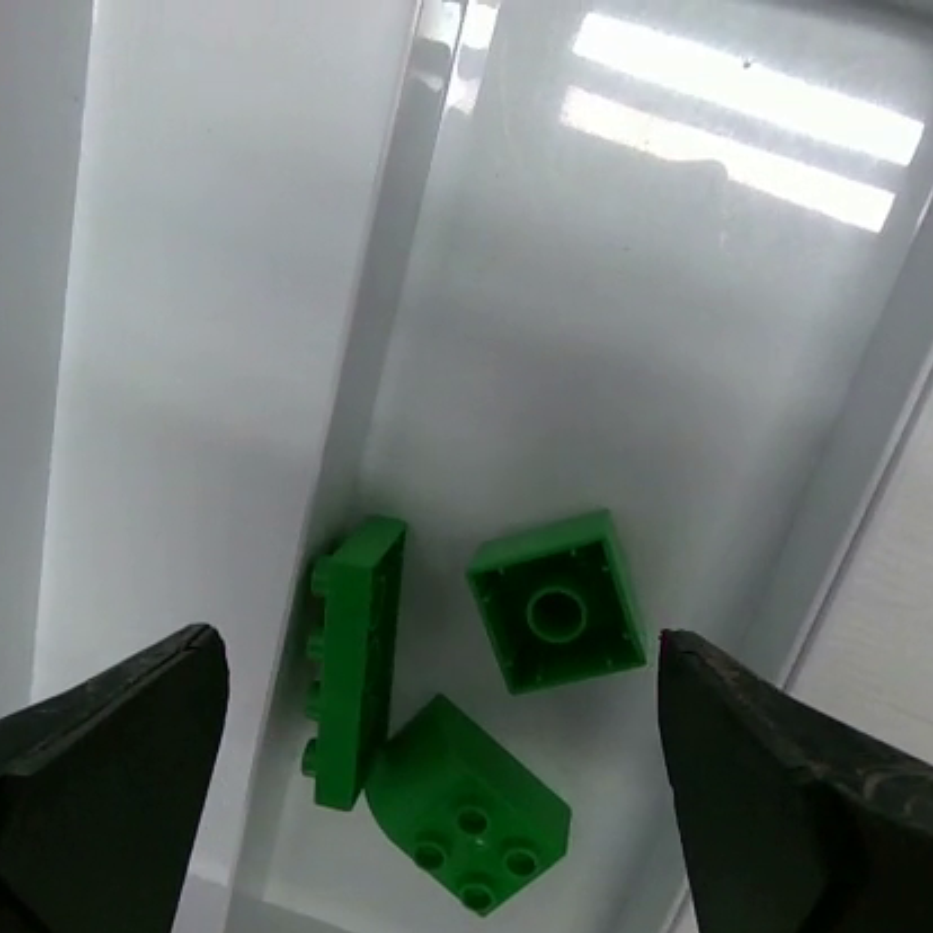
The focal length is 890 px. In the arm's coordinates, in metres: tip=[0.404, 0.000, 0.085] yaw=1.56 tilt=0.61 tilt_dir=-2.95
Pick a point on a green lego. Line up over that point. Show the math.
Green lego: at (548, 584)
Spot straight below the gripper: (475, 565)
Error right in the image ≈ 0.016 m
Error up in the image ≈ -0.003 m
Image right, in the arm's axes = (cos(yaw), sin(yaw)) = (cos(1.56), sin(1.56)) = (0.011, 1.000)
Image up, in the arm's axes = (-sin(yaw), cos(yaw)) = (-1.000, 0.011)
Move = error right * image right + error up * image up = 0.016 * (0.011, 1.000) + (-0.003) * (-1.000, 0.011) = (0.003, 0.016) m
Target = tip + move = (0.404, 0.000) + (0.003, 0.016) = (0.407, 0.016) m
Distance to move = sqrt(0.003^2 + 0.016^2) = 0.016 m
Lined up to begin with (within 0.02 m)? 0.016 < 0.02, so yes
